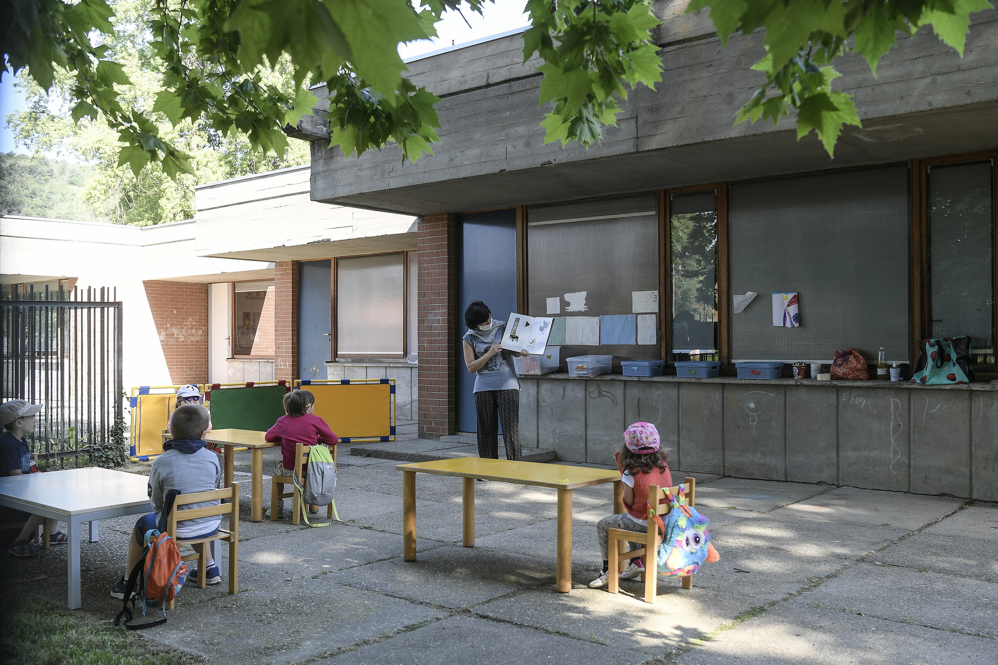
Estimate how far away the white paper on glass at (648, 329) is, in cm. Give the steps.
Edges: (647, 314), (647, 345)
Actual size ≈ 39.5 cm
Apparent size = 345 − 314 = 31 px
Focal length ≈ 810 px
Distance from the camera = focal length × actual size / apparent size = 810 × 39.5 / 31 = 1032.1 cm
